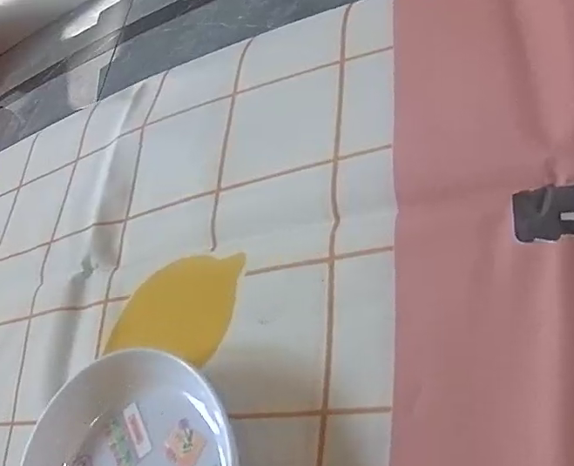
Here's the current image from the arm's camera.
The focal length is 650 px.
How far is the spot at pixel <338, 428> from me, looking through this camera? Give it in inches.
=> 6.7 inches
For this image, determine the depth of the spot at pixel <535, 255>. Give it in inches.
=> 6.5 inches
Find which of the spot at pixel <539, 461> and the spot at pixel <69, 19> lies farther from the camera.
=> the spot at pixel <69, 19>
